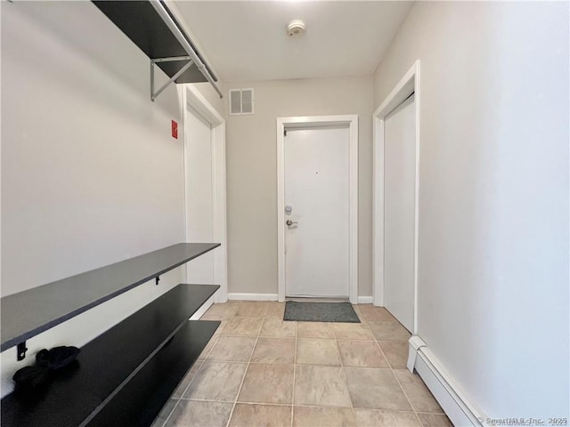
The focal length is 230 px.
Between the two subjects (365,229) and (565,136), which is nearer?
(565,136)

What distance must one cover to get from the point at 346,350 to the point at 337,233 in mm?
1218

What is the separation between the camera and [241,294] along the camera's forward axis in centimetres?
261

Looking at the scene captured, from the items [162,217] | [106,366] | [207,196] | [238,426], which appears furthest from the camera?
[207,196]

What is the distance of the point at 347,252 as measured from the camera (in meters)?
2.59

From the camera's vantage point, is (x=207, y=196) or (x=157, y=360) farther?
(x=207, y=196)

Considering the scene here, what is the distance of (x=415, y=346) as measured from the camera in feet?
4.72

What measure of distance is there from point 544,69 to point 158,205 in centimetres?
174

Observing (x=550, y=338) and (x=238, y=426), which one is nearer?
(x=550, y=338)

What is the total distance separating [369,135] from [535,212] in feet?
6.21

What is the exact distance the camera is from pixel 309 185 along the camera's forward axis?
8.52 feet

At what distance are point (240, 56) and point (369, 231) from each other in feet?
7.05

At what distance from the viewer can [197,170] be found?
6.98 feet

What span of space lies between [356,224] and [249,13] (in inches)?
80.6

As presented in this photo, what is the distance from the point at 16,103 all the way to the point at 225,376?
5.21 ft

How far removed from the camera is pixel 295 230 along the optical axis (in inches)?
103

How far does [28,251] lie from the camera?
0.70 m

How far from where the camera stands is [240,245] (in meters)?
2.60

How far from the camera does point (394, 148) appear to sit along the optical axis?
82.9 inches

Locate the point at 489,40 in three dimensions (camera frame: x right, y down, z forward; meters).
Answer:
(0.84, -0.71, 0.93)

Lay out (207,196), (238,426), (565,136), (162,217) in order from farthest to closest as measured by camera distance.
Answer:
(207,196)
(162,217)
(238,426)
(565,136)

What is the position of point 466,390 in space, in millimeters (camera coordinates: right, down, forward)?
(843, 827, 1056)

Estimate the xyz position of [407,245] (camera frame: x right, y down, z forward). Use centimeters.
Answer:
(103, 27, 190)
